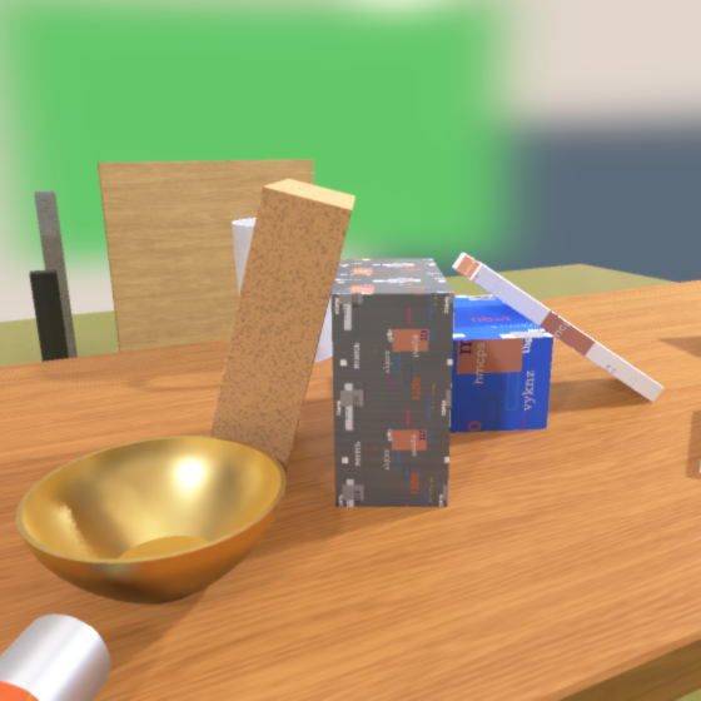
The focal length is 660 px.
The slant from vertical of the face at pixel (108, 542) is 48 deg.
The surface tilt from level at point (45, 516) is 62 deg.
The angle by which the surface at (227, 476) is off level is 56 deg.
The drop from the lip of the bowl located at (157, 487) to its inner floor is 4 cm.
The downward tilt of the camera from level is 16 deg.
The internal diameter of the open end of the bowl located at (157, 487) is 11 cm.
